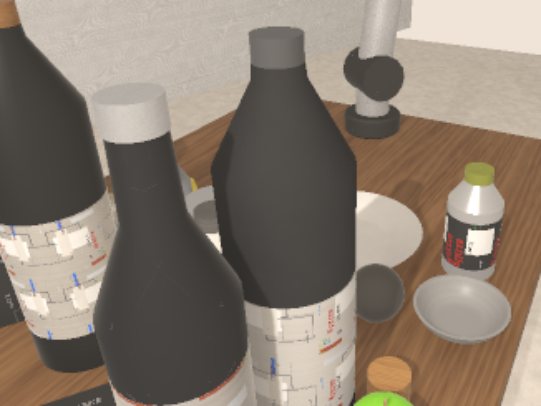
Query: Along the viewing direction, how far away is the surface at (382, 48) in centimetres? Leave out the unit.
Result: 84.0
Query: How far apart, point to point, are the surface at (312, 328) and the bottle at (37, 183) in centimetres? Leave out the unit.
Result: 23.1
Query: The bottle at (37, 183) — depth in centimetres? Leave out the unit.
Result: 42.1
Query: Say whether the surface at (25, 396) is located less than 20 cm from the camera that shot this.
Result: no
Query: please estimate depth for the surface at (312, 328)
(in centimetres) Leave out the unit.
Result: 34.0
Query: The surface at (188, 241) is how far from the camera in centimetres? Leave out the unit.
Result: 26.9
